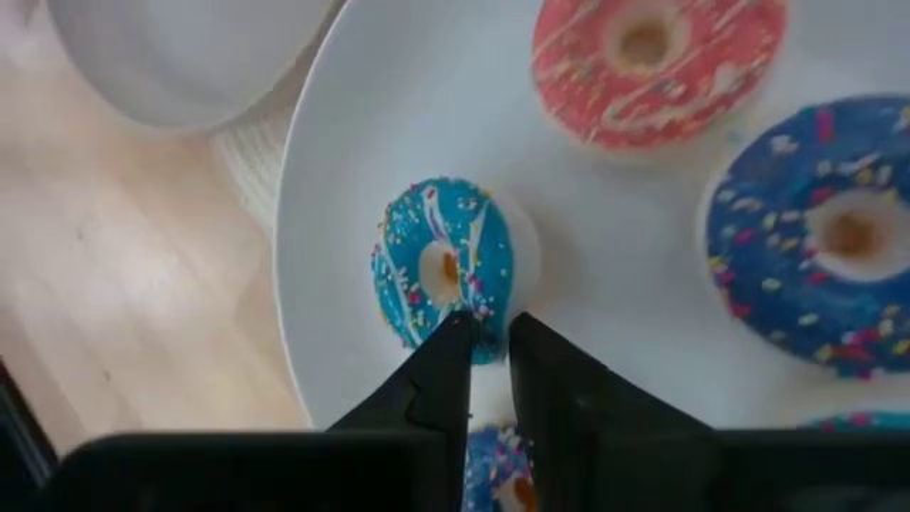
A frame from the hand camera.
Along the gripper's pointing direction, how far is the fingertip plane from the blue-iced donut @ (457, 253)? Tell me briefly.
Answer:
Roughly 0.6 centimeters ahead of the tips.
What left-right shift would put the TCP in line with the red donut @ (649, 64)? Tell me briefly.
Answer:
Close to 2.8 centimeters right.
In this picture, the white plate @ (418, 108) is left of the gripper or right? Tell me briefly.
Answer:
left
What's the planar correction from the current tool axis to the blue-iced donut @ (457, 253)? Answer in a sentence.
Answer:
Move 1.0 centimeters left and 1.8 centimeters up to align with the blue-iced donut @ (457, 253).
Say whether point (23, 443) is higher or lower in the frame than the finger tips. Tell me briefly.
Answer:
Point (23, 443) is lower in the frame.
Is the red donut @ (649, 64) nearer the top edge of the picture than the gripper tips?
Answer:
Yes.
